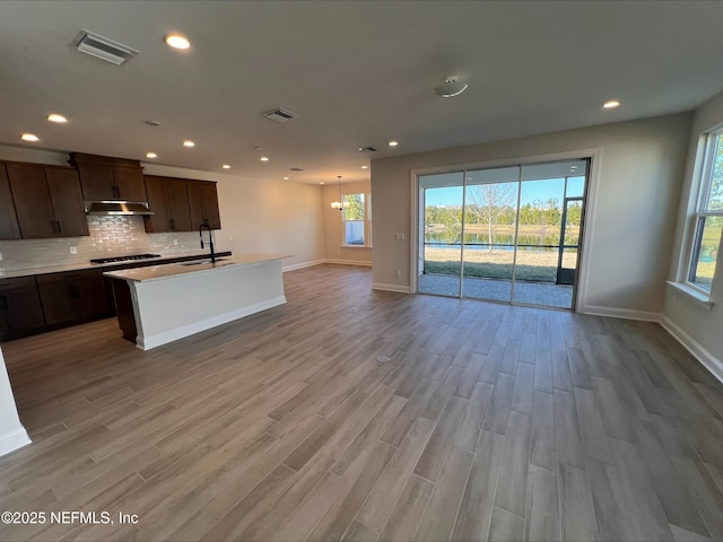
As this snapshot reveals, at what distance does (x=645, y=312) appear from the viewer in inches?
157

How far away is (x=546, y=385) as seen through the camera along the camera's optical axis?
8.35ft

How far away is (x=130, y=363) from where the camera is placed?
3.15 meters

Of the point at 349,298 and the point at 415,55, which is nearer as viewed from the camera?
the point at 415,55

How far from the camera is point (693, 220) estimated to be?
11.2ft

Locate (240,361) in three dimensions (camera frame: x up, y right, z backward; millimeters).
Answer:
(-999, -1334, -3117)

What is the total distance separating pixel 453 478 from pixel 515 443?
1.84 feet

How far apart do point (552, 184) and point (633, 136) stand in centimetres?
110

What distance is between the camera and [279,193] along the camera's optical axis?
8.18 m

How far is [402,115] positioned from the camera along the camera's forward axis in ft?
11.0

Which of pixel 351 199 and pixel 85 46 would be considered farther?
pixel 351 199

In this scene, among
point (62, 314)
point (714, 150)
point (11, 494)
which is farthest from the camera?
point (62, 314)

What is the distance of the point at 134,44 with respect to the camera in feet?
6.28

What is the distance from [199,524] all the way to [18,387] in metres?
2.76

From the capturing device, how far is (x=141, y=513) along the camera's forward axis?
4.91ft

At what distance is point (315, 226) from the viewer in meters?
9.48

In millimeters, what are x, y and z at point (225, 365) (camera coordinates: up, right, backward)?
(-1012, -1461, -3045)

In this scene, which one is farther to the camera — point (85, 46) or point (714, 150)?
point (714, 150)

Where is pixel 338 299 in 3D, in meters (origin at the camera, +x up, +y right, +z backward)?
(-0.55, -0.45, -5.46)

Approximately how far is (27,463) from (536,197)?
20.9 feet

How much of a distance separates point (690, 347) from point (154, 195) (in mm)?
8266

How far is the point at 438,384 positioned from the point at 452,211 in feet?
12.2

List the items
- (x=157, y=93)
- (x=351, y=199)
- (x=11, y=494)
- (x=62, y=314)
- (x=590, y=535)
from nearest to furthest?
1. (x=590, y=535)
2. (x=11, y=494)
3. (x=157, y=93)
4. (x=62, y=314)
5. (x=351, y=199)
